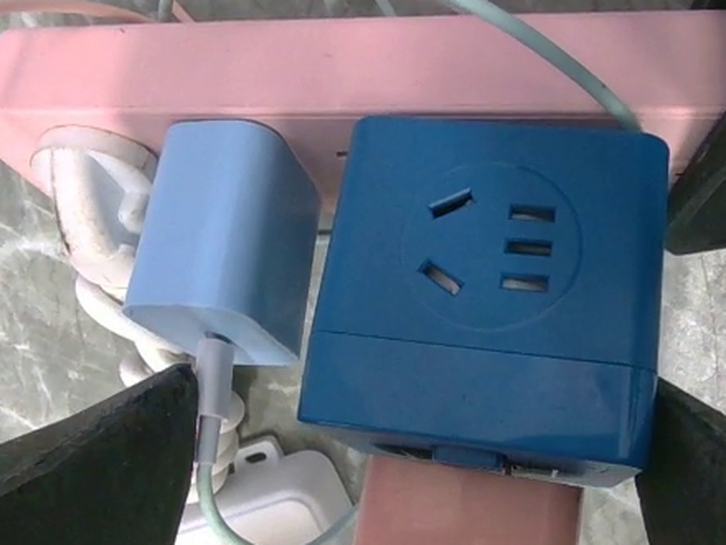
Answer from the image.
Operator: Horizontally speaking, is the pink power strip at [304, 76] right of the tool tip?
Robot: No
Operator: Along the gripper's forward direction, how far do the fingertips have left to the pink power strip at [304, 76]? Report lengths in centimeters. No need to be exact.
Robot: 4
